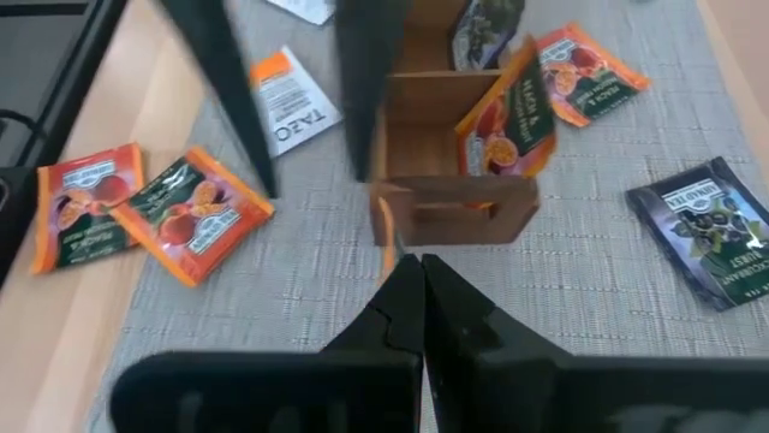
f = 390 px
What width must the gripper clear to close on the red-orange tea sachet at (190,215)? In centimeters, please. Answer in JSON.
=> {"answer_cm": 6.4}
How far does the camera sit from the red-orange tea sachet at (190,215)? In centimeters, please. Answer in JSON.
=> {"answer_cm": 23.0}
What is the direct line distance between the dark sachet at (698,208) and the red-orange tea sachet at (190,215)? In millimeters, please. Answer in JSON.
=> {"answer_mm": 293}
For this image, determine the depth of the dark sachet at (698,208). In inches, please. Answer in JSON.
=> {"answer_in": 8.6}
